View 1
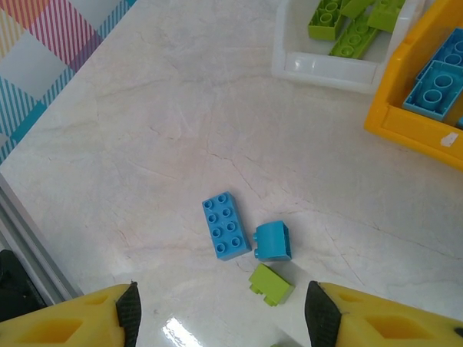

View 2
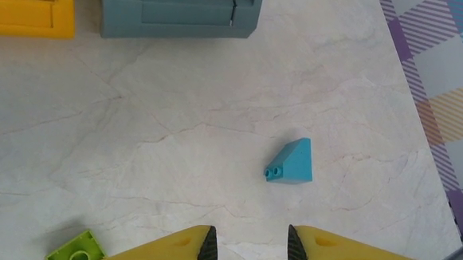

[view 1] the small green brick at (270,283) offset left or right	43 mm to the right.
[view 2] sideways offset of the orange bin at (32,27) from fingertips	166 mm to the left.
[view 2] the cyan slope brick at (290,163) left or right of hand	Right.
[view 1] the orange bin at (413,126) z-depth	248 mm.
